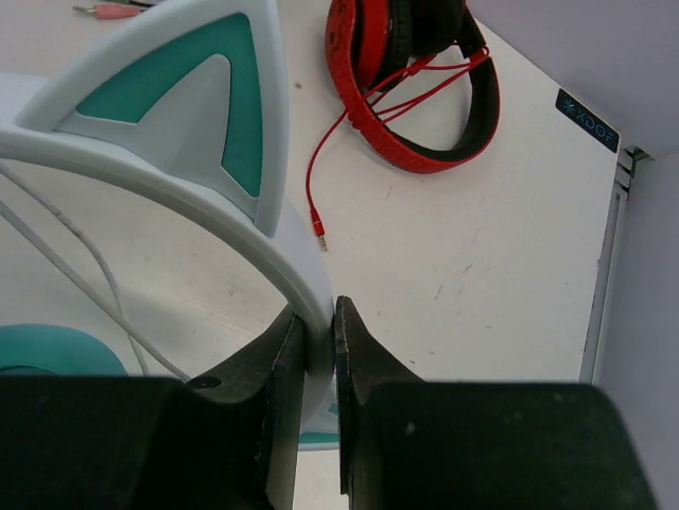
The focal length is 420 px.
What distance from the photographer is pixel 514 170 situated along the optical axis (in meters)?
0.455

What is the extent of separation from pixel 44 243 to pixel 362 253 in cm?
23.7

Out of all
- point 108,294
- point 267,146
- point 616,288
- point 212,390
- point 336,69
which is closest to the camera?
point 212,390

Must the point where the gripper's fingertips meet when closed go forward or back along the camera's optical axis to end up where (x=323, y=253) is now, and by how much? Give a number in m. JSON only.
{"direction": "forward", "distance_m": 0.203}

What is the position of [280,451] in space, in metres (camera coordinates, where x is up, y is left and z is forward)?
(-0.037, 0.012, 0.081)

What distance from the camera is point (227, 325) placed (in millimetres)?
312

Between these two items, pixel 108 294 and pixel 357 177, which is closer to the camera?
pixel 108 294

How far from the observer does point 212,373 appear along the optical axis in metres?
0.083

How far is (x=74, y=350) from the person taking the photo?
6.79 inches

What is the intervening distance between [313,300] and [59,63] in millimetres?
317

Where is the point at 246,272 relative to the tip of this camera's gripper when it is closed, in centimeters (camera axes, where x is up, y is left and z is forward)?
(0.8, 6.7, 17.6)

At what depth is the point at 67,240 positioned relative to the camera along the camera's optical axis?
284 millimetres

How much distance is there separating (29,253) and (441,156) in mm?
328

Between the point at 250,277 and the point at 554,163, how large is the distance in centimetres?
37.9

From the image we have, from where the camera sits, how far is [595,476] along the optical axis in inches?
1.18

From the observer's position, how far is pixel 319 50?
1.288 ft

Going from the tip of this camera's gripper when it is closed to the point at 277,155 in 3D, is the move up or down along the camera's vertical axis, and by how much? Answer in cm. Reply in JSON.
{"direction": "up", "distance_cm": 4.1}

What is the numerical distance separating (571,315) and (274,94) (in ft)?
1.484

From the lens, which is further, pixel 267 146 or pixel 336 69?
pixel 336 69

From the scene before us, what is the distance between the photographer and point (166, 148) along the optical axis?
0.283 ft

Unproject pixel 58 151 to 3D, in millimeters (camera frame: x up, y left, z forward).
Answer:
(21, 54, 79)

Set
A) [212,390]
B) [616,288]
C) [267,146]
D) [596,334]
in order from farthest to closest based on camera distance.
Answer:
[616,288]
[596,334]
[267,146]
[212,390]

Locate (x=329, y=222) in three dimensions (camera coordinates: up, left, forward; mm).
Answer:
(33, 9, 360)

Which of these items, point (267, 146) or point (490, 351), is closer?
point (267, 146)

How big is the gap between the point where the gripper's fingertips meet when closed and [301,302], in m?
0.033

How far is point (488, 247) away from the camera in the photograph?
0.420m

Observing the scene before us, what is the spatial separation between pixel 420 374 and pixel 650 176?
448mm
